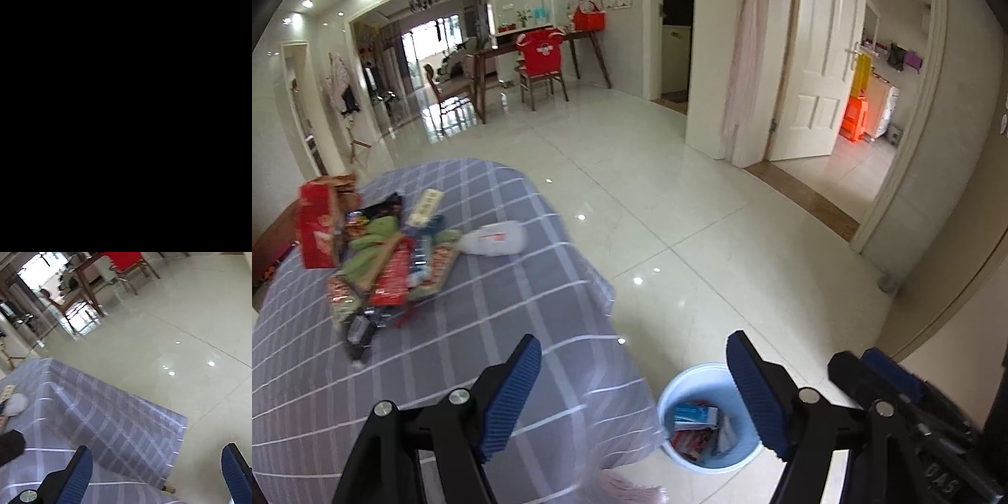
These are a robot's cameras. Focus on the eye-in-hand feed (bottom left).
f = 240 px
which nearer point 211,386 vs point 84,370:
Point 211,386
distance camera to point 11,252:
4.34 m
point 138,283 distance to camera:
3.23 m
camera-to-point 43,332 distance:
4.73 m
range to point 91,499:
0.26 m
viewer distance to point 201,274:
2.17 m
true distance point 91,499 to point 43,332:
4.89 m
